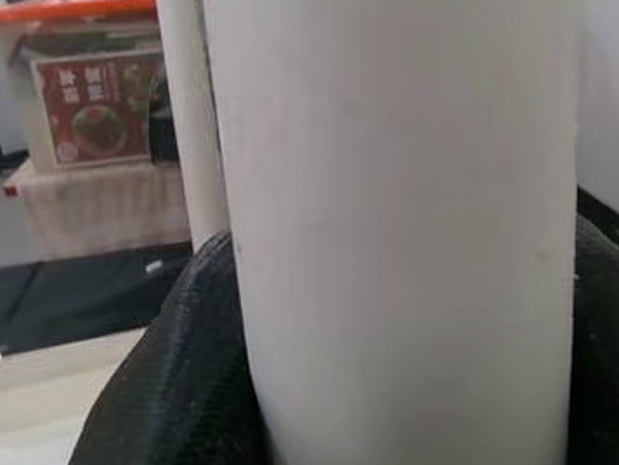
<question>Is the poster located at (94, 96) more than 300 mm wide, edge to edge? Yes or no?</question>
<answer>no</answer>
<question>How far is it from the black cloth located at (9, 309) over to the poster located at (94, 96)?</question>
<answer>~503 mm</answer>
